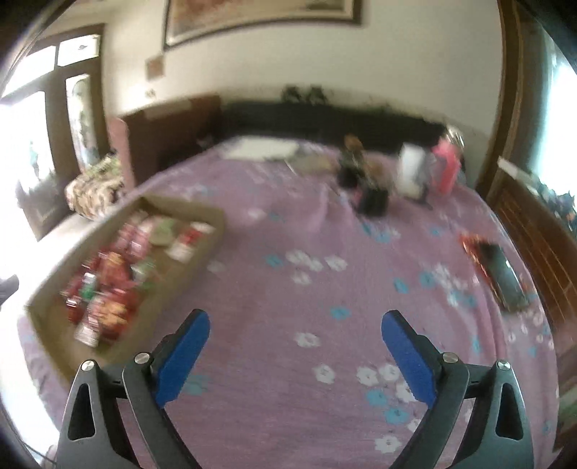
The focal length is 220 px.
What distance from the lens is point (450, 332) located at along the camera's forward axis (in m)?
0.20

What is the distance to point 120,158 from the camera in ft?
3.31

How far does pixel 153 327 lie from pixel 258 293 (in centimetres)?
12.3

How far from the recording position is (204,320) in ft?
0.34

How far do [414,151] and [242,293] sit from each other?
0.45 meters

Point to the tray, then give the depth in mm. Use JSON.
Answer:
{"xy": [213, 231], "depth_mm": 269}

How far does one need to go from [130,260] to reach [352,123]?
1492mm

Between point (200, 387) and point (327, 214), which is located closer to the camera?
point (200, 387)

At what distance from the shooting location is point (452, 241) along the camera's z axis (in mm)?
317

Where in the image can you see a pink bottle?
(447, 166)

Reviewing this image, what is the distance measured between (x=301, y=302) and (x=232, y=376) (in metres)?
0.11

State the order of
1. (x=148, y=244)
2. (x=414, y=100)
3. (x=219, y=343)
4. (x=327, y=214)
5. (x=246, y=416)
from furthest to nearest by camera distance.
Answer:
1. (x=414, y=100)
2. (x=327, y=214)
3. (x=148, y=244)
4. (x=219, y=343)
5. (x=246, y=416)

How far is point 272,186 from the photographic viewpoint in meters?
0.44

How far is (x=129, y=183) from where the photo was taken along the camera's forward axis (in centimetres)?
112.3

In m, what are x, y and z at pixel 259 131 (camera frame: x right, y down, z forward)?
(-0.256, -0.850, 1.450)

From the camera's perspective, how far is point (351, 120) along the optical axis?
50.73 inches

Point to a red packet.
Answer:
(505,278)

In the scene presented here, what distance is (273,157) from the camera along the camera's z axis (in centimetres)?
56.2

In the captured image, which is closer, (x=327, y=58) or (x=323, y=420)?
(x=323, y=420)

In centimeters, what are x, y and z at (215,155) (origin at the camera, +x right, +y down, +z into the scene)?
(-22.8, -27.0, 57.9)
